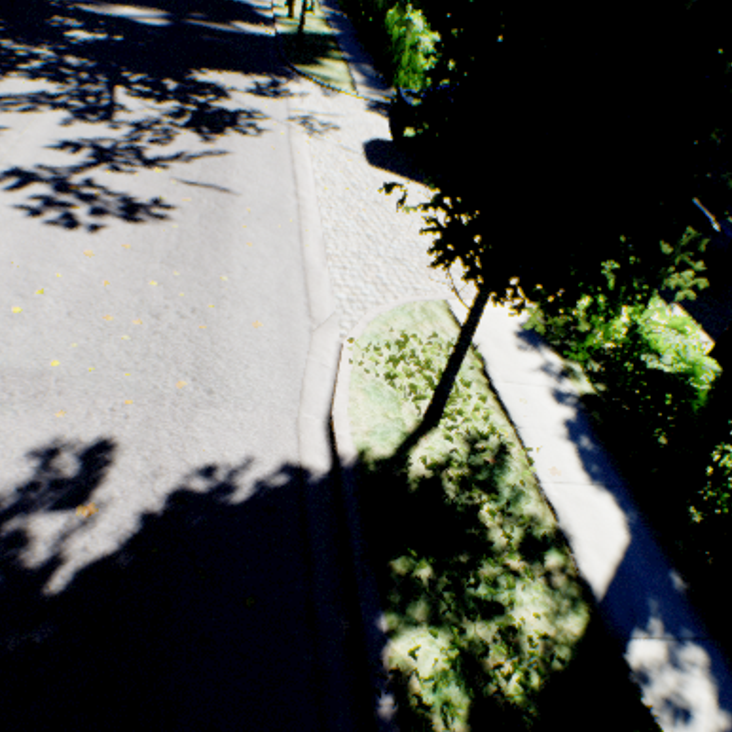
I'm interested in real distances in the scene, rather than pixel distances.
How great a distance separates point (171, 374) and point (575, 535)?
4379mm

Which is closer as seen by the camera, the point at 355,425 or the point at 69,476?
the point at 69,476

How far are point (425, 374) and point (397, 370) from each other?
0.39m

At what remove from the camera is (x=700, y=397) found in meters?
6.18

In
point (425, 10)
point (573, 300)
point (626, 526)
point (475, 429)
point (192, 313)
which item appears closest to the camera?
point (573, 300)

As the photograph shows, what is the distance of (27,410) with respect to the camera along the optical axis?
5.54 m

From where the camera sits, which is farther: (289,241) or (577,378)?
(289,241)

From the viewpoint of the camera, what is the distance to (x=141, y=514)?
16.1 feet

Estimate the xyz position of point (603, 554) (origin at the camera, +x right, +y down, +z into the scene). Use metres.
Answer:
(2.28, 1.81, 5.58)

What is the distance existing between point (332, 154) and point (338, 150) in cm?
34

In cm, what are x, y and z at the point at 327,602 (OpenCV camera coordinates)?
(-30, 188, 465)

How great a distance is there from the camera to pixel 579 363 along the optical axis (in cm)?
844

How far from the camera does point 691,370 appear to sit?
6458 mm

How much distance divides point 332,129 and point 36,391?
411 inches

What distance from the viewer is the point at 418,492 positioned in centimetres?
568

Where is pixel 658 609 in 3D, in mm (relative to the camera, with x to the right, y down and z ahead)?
(2639, 2198, 5187)

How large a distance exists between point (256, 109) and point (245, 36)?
7263 millimetres

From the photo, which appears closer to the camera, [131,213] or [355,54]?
[131,213]

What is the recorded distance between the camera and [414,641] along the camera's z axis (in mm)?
4376

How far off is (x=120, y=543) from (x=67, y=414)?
1.56 m

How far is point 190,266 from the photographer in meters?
8.17

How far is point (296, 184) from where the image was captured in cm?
1125

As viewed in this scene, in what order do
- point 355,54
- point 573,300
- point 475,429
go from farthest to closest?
point 355,54, point 475,429, point 573,300
